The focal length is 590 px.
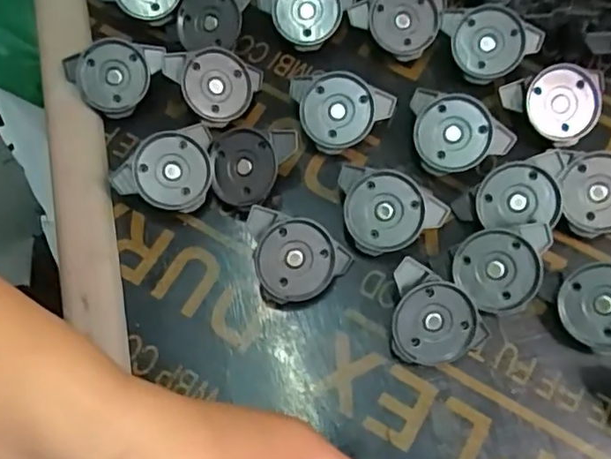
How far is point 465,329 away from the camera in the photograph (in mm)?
299

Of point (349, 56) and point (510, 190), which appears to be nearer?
point (510, 190)

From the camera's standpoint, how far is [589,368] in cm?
31.1

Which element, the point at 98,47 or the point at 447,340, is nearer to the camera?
the point at 447,340

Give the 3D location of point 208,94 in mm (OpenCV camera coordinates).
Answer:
(-57, -79, 347)

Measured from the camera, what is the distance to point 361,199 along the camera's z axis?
12.63 inches

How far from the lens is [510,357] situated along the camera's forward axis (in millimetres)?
311

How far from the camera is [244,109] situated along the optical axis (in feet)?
1.152

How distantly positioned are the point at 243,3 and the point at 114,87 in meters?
0.093

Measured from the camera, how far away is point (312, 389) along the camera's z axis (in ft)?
0.994

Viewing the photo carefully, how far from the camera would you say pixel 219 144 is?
13.12 inches

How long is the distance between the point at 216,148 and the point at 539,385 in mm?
213

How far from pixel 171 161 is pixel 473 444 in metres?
0.216

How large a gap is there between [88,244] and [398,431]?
18.9 cm

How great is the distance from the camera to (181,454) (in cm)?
21.5

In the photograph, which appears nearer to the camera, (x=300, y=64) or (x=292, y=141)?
(x=292, y=141)

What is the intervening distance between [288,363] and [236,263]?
6.2 cm

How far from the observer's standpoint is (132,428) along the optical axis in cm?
21.7

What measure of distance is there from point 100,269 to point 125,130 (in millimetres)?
92

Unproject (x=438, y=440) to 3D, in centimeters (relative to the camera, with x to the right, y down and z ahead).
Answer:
(6.6, 10.5, 29.5)

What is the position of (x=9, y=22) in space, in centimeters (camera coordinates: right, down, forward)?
(-51.1, -35.6, 100.1)

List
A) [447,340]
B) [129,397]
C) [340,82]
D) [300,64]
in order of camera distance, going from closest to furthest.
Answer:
[129,397]
[447,340]
[340,82]
[300,64]

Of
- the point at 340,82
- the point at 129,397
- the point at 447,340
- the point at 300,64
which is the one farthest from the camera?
the point at 300,64
